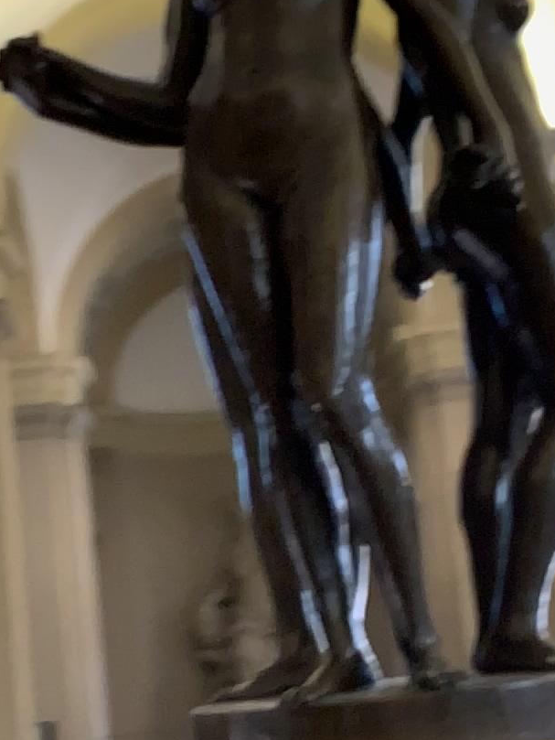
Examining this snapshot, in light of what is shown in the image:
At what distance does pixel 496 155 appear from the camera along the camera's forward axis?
152cm

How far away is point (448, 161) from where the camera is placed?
1.54m

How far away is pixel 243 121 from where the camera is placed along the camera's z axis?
4.71 ft

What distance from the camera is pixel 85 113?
1.56m

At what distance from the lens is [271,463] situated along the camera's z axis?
59.4 inches

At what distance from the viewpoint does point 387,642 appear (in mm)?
1369

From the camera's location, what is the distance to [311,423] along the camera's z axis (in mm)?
1377

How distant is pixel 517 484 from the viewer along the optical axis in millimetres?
1515

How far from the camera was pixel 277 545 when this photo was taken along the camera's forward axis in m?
1.53

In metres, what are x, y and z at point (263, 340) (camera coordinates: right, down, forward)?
(-0.01, -0.03, 1.43)
